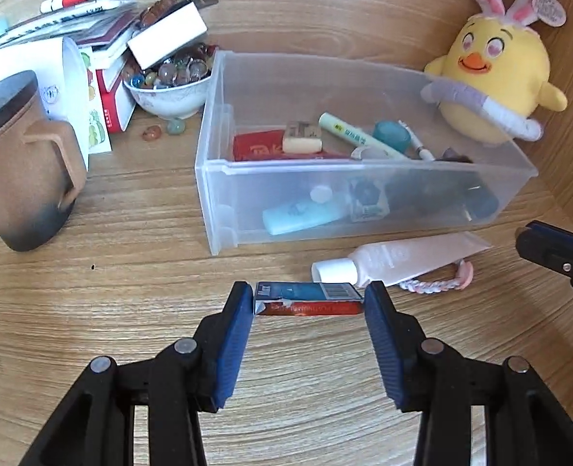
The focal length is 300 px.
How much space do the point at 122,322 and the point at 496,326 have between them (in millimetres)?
257

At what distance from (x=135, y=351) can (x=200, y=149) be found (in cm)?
12.2

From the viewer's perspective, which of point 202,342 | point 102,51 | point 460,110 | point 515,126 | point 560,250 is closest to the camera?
point 202,342

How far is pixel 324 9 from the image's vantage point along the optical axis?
0.910 feet

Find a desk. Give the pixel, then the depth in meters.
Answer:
[140,270], 0.183 meters

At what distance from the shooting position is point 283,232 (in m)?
0.197

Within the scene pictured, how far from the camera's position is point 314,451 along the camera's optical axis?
0.417 feet

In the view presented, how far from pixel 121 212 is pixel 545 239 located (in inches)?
11.55

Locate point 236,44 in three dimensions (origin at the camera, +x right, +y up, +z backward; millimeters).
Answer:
(-64, 219, -297)

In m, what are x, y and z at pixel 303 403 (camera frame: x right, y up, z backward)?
(0.008, -0.094, -0.144)

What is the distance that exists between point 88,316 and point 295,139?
177mm

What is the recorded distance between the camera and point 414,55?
0.338 m

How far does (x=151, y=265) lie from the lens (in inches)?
7.35

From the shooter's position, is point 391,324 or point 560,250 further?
point 560,250

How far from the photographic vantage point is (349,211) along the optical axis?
18.7 centimetres

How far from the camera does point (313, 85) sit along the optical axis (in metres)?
0.264

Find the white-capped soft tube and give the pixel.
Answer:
[407, 257]

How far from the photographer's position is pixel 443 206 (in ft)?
0.648

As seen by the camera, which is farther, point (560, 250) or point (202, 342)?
point (560, 250)

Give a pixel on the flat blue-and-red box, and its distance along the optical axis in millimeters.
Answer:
(308, 299), 111 millimeters

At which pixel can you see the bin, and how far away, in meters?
(359,173), 0.154 meters

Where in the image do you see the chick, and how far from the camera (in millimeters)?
(499, 80), 234 millimeters
